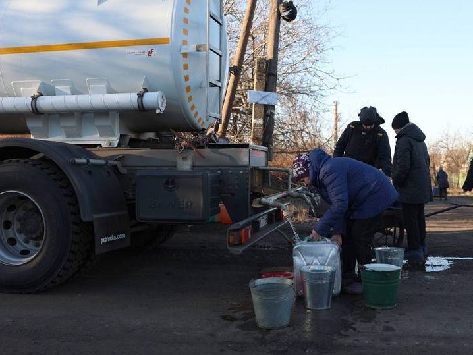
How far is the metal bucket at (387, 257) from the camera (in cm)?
500.0
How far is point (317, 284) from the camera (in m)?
4.09
